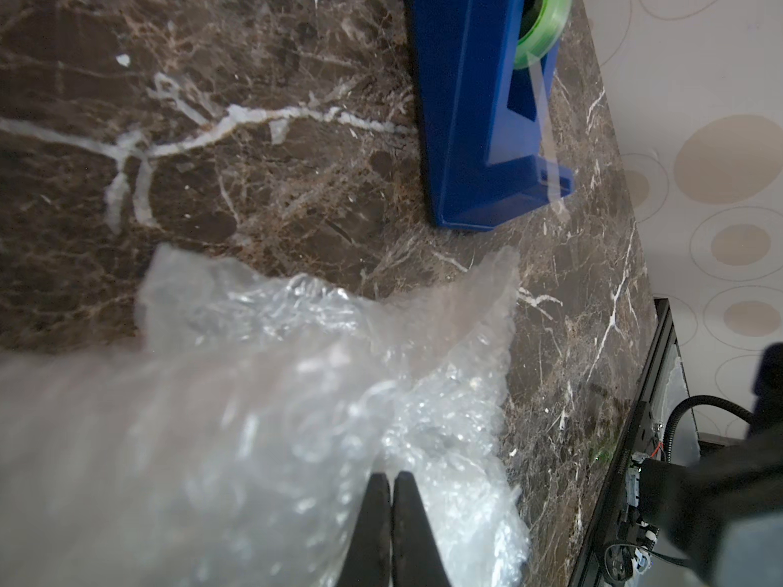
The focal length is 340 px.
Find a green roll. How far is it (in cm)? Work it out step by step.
Pixel: (547, 32)
Edge pixels: (520, 30), (559, 37)
Size in pixels = sqrt((559 - 520)^2 + (37 - 30)^2) = 40 px
Real size: about 2.0 cm
Depth = focal length * real size / size in pixels = 340 * 2.0 / 40 = 17.0 cm
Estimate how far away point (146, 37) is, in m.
0.122
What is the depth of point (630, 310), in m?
0.439
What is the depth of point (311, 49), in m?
0.164
